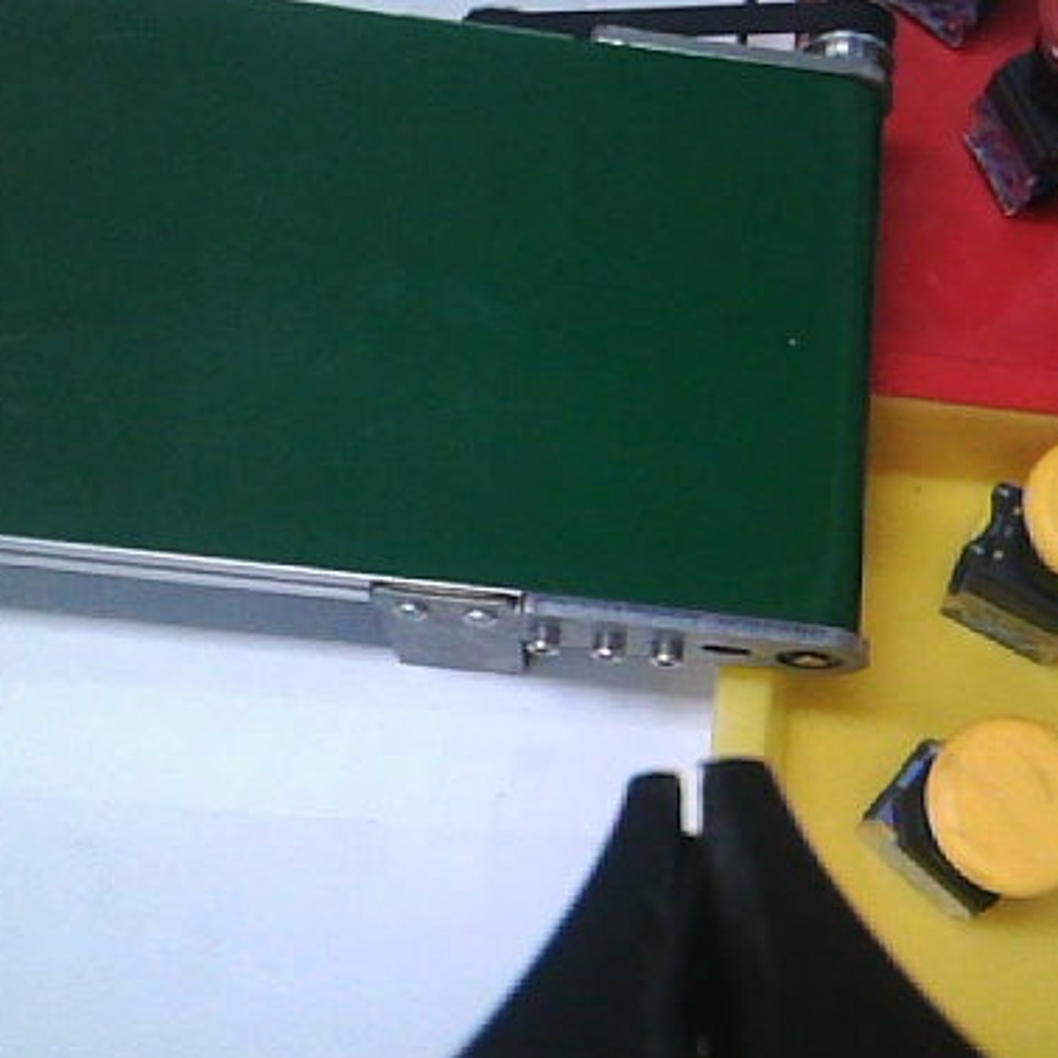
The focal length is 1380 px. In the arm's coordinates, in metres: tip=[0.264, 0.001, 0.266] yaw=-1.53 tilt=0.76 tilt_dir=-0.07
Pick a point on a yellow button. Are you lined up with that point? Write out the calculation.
Yellow button: pixel (1011, 790)
Where the gripper would land, going straight down: (624, 1013)
Error right in the image ≈ 0.081 m
Error up in the image ≈ 0.040 m
Image right, in the arm's axes = (cos(yaw), sin(yaw)) = (cos(-1.53), sin(-1.53)) = (0.041, -0.999)
Image up, in the arm's axes = (-sin(yaw), cos(yaw)) = (0.999, 0.041)
Move = error right · image right + error up · image up = 0.081 · (0.041, -0.999) + 0.040 · (0.999, 0.041) = (0.043, -0.079) m
Target = tip + move = (0.264, 0.001) + (0.043, -0.079) = (0.307, -0.078) m
Distance to move = √(0.043² + (-0.079)²) = 0.090 m
Lined up (within 0.02 m)? 0.090 ≥ 0.02, so no
